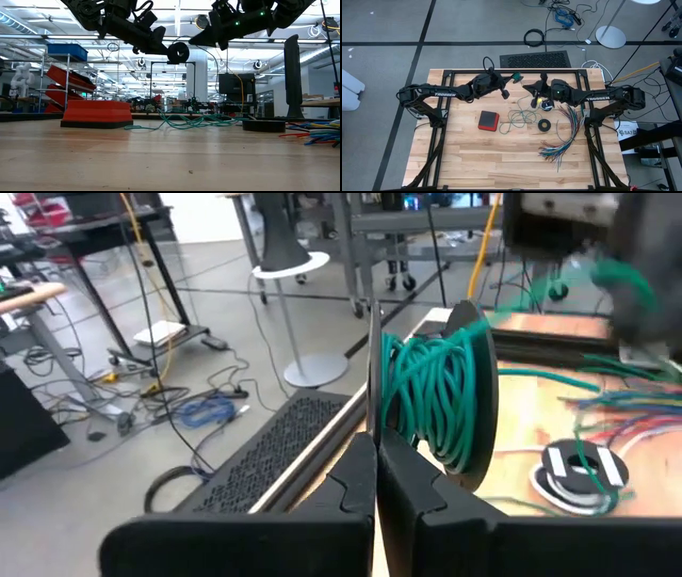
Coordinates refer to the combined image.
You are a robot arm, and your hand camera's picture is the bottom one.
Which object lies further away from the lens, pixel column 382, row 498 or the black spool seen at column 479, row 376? The black spool seen at column 479, row 376 lies farther out.
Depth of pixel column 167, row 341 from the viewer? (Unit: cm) Looks like 242.6 centimeters.
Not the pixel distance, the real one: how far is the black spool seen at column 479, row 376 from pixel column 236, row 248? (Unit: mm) Looks like 5667 millimeters.
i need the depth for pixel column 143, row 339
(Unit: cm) 252.6 centimeters, roughly.
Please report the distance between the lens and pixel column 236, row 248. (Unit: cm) 511.8 centimeters from the camera.
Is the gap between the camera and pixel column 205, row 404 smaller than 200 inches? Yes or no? Yes.
